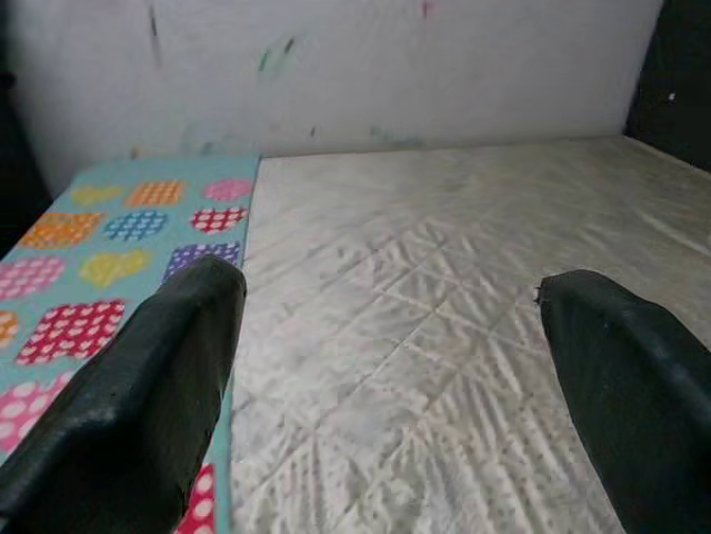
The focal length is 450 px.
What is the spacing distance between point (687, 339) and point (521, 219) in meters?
0.984

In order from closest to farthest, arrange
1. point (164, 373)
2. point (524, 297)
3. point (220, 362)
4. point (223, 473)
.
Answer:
point (164, 373)
point (220, 362)
point (223, 473)
point (524, 297)

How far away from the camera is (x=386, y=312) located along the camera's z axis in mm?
736

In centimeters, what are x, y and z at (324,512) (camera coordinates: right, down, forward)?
(-3.0, 25.8, 47.1)

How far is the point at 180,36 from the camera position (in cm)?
116.0

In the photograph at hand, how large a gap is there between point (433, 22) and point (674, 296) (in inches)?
36.01

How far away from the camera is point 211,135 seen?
51.13 inches

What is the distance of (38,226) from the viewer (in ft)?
3.170

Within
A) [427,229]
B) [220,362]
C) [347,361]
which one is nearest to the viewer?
[220,362]

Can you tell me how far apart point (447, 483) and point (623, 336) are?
479 mm

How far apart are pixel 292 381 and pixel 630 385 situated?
22.78 inches

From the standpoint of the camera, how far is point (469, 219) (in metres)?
0.994

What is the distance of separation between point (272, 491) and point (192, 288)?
48.1 centimetres

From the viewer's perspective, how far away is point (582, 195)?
1.103m

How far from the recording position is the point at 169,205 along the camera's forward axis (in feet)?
3.460

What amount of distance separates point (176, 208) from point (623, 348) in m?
1.077

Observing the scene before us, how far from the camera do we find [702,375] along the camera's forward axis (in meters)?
0.063

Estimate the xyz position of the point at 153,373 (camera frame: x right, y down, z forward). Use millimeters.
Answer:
(-27, 15, 61)

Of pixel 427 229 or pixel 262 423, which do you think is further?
pixel 427 229

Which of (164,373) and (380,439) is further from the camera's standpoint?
(380,439)

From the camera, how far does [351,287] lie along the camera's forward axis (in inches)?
31.22

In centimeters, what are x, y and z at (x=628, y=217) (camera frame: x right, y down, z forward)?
(61.4, -10.4, 100.4)

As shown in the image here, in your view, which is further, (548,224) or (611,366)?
(548,224)
